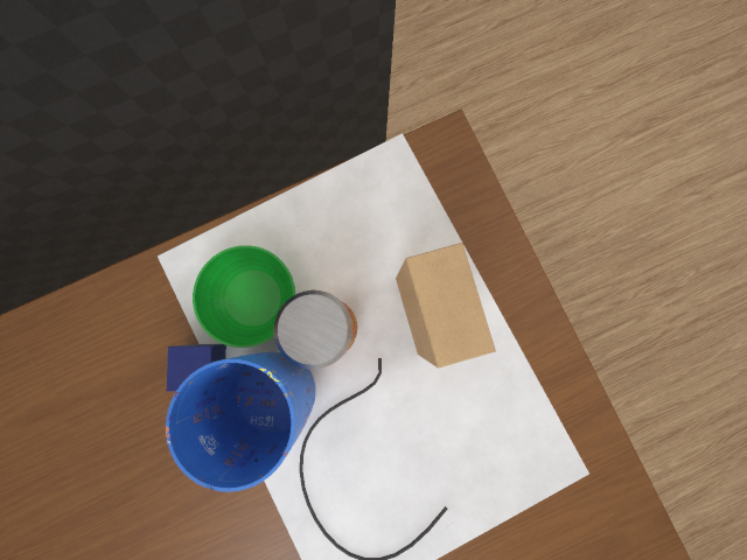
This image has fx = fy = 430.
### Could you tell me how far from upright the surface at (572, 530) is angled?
About 90 degrees

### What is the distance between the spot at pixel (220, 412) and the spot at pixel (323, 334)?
About 14.9 cm

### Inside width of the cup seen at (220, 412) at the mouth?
About 9.0 cm

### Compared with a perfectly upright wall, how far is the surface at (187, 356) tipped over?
About 90 degrees

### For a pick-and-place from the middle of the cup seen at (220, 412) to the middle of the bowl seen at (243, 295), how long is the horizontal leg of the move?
About 10.6 cm

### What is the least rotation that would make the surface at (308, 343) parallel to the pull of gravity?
About 90 degrees

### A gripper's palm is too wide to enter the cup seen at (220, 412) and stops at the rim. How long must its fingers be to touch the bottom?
About 14.5 cm

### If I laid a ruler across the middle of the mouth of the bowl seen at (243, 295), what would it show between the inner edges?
About 10.1 cm

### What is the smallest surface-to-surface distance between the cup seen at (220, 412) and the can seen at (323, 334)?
About 0.9 cm

